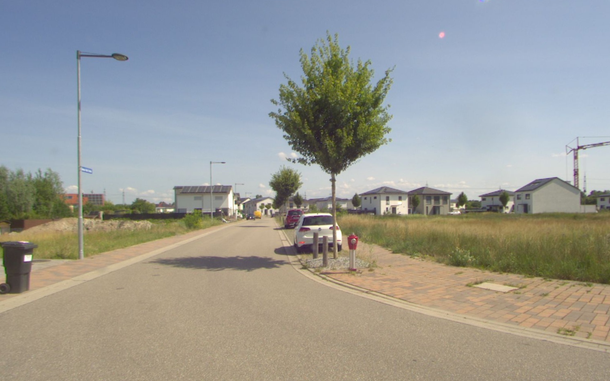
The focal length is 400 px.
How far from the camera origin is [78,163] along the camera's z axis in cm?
1268

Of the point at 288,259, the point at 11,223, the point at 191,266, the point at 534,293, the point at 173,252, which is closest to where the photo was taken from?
the point at 534,293

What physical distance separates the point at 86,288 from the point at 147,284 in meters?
1.18

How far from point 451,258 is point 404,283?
3.01 metres

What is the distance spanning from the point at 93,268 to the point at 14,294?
3.51 meters

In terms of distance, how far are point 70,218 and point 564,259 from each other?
62837 mm

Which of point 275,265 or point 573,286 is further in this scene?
point 275,265

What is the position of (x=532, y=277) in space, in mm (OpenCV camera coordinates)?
(4970, 1822, 8677)

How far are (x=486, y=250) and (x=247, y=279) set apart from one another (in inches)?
263

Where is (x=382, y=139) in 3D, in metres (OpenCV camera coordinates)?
(2.39, -1.51, 12.41)

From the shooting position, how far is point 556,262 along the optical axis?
29.3ft

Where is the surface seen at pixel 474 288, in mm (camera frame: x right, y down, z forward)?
(3432, 1906, 8032)

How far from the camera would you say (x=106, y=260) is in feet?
40.5

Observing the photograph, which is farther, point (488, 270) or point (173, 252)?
point (173, 252)

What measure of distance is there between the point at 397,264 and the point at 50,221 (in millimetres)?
57133

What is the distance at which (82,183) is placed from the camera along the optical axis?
41.9 ft

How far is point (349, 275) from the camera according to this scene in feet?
32.1

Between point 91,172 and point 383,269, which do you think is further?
point 91,172

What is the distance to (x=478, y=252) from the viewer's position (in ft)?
36.5

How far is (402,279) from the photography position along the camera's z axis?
9.19 m

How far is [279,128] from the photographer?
1279 cm

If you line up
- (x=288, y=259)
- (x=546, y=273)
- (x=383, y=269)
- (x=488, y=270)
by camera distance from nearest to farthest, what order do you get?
(x=546, y=273)
(x=488, y=270)
(x=383, y=269)
(x=288, y=259)

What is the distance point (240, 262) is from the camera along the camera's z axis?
1241 centimetres
